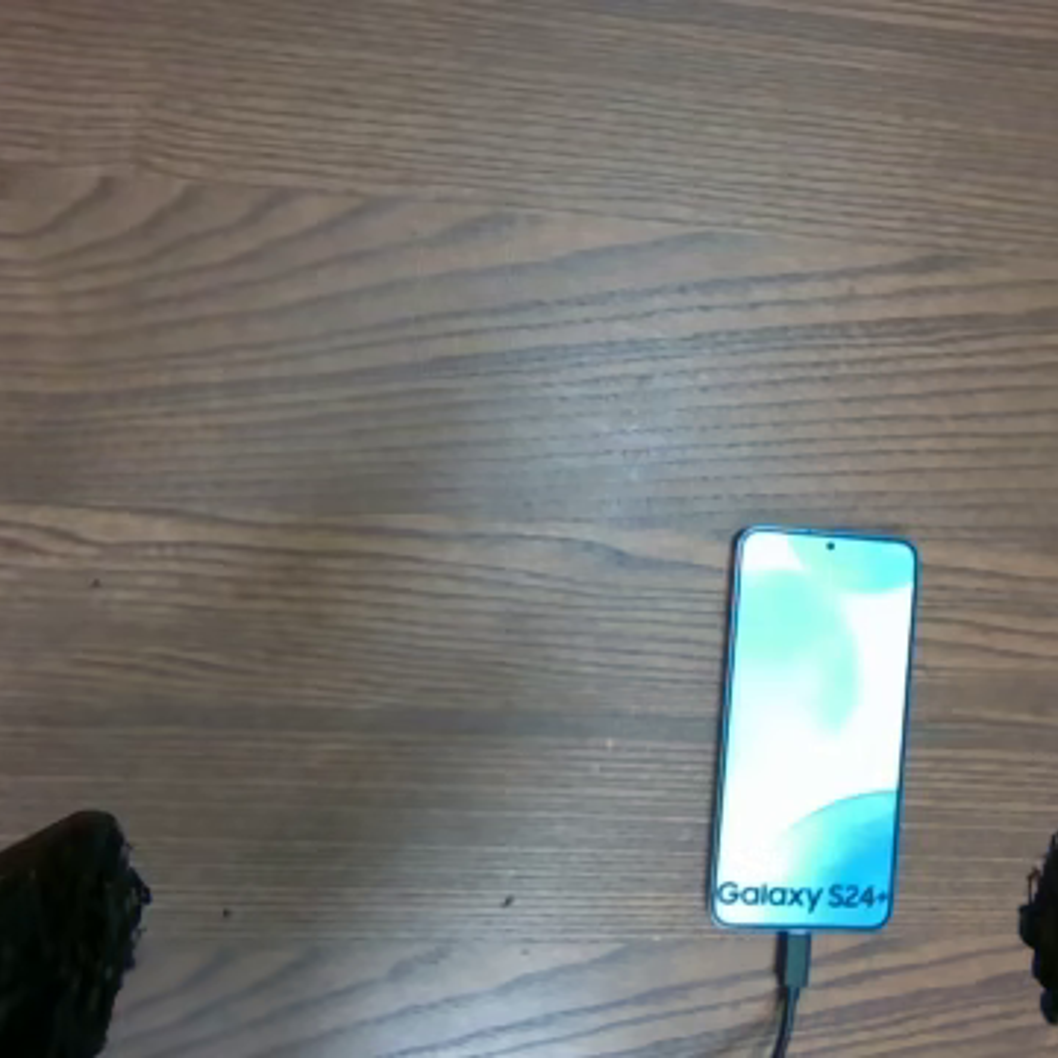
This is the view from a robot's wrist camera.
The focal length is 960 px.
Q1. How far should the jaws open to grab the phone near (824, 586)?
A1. 0.073 metres

